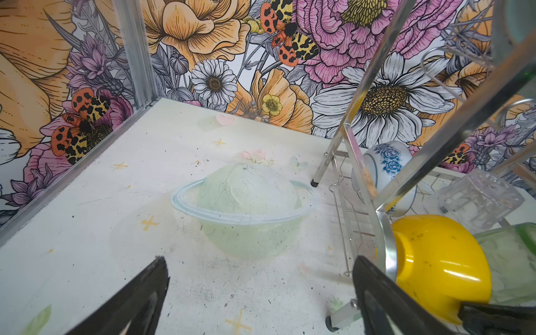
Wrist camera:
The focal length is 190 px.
For the blue-and-white bowl near (386, 157) to come early in a sideways sweep across the picture, which side should the sweep start on, right or left? Answer in JSON.

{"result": "right"}

Suppose a robot must pull the blue-and-white bowl near (386, 157), not push it, so it lines up with the image centre. Which side of the blue-and-white bowl near (386, 157) should the gripper hold, right or left? Answer in JSON.

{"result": "left"}

